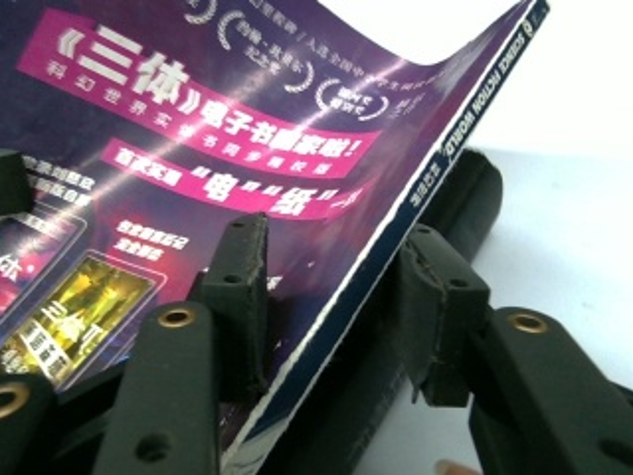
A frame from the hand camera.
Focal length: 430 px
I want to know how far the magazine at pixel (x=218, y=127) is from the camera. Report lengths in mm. 177 millimeters
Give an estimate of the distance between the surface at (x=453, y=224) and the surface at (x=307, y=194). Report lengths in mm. 53 millimeters
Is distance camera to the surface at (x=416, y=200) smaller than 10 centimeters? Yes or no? yes
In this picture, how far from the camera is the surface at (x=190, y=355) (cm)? 5.9 centimeters
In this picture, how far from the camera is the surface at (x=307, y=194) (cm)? 16.2 centimeters
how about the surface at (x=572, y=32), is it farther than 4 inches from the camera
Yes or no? yes
